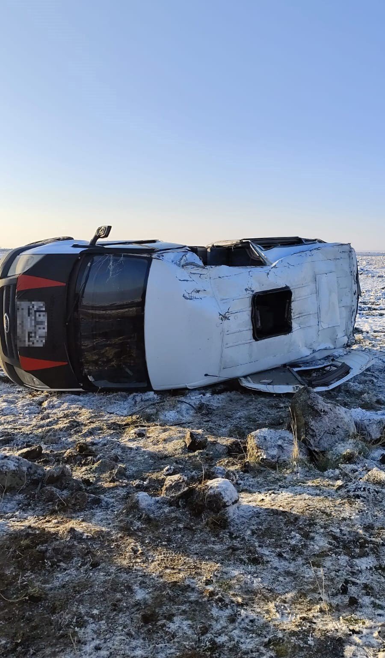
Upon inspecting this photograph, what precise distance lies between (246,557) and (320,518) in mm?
528

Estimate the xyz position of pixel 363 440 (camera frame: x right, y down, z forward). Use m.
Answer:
(1.37, 0.90, 3.55)

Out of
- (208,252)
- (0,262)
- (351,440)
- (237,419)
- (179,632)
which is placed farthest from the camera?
(208,252)

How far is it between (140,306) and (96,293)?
18.7 inches

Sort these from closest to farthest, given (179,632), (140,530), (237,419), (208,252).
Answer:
1. (179,632)
2. (140,530)
3. (237,419)
4. (208,252)

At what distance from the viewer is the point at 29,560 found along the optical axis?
6.93 ft

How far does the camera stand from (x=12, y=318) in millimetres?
4660

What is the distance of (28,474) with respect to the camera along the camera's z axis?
9.31ft

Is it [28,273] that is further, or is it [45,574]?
[28,273]

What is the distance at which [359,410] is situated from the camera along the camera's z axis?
423 centimetres

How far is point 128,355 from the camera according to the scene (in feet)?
14.9

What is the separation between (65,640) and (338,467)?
6.92 ft

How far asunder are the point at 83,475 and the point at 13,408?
1879 mm

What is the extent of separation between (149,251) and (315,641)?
12.6 feet

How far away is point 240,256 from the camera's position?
6949 millimetres

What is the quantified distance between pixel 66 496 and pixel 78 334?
205 cm

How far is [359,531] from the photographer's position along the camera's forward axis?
2.34 metres

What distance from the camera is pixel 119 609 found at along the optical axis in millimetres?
1843

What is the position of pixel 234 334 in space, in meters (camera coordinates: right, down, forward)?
(0.44, 0.06, 4.66)

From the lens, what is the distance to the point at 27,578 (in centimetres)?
201

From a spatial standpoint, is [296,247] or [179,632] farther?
[296,247]

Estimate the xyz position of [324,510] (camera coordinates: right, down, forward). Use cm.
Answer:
(76, 104, 253)

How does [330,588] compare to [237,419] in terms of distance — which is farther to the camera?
[237,419]
